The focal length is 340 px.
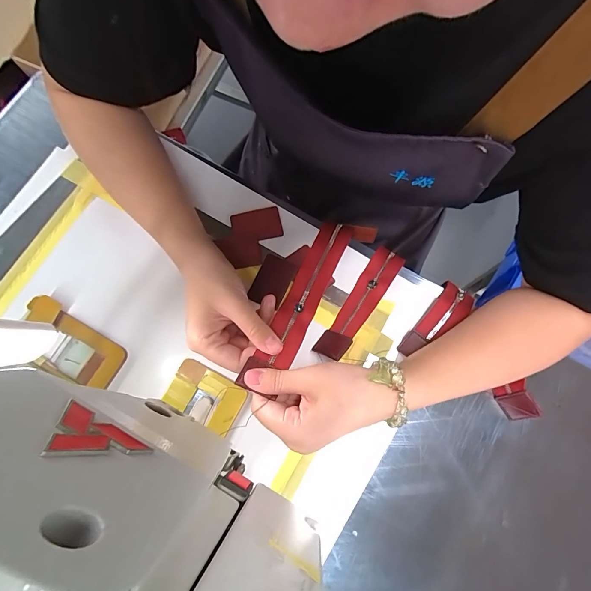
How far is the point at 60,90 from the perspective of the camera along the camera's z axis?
1.087 ft

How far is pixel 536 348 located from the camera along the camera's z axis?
0.860 ft

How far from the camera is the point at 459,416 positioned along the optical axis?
308mm

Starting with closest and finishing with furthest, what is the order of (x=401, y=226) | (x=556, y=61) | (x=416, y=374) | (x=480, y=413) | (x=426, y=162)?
1. (x=556, y=61)
2. (x=416, y=374)
3. (x=426, y=162)
4. (x=480, y=413)
5. (x=401, y=226)

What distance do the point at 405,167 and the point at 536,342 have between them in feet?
0.596

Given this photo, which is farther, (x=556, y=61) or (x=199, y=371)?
(x=199, y=371)

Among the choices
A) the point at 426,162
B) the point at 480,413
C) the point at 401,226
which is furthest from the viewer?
the point at 401,226

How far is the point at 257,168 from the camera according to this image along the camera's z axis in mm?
524

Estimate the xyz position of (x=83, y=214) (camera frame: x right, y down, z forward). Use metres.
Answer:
(-0.223, -0.083, 0.387)

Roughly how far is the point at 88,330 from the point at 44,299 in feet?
0.186

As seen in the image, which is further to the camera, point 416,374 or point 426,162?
point 426,162

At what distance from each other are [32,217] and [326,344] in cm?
34.1

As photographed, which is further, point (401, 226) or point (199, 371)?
point (401, 226)

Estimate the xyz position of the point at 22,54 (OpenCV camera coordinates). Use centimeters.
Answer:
(-46.9, -41.3, 66.4)

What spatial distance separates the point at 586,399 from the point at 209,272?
37.6 cm

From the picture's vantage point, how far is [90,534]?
0.090 m

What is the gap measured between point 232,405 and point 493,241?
1.276m

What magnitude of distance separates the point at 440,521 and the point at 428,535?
1.7 cm

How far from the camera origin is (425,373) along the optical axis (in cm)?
24.7

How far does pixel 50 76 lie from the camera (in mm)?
333

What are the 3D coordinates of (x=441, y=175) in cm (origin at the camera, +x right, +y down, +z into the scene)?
(12.3, -9.9, 28.6)

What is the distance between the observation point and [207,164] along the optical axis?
0.389 m

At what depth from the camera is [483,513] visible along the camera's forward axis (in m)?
0.286
